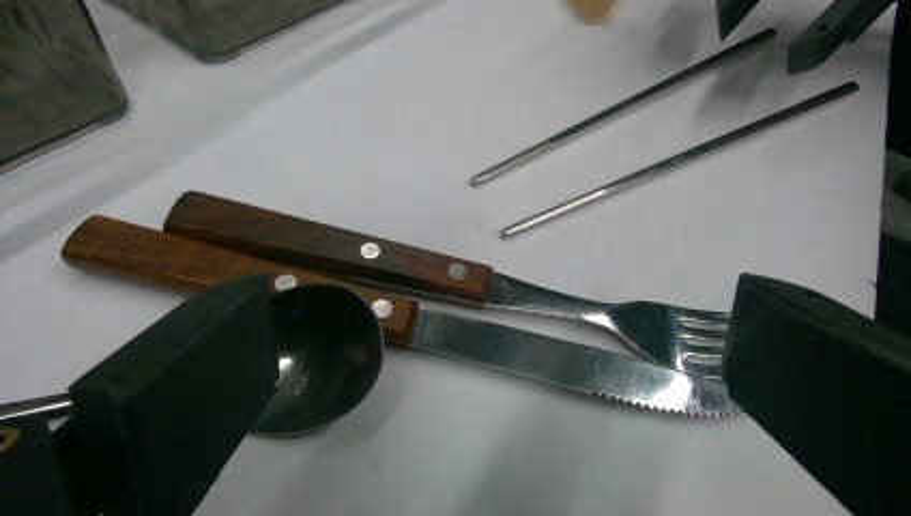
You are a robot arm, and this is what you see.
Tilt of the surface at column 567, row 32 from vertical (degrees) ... 90
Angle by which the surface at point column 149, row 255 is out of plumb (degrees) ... 81
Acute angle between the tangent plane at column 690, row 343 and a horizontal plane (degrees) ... 3
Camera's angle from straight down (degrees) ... 36
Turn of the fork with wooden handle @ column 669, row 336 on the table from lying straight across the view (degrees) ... 8
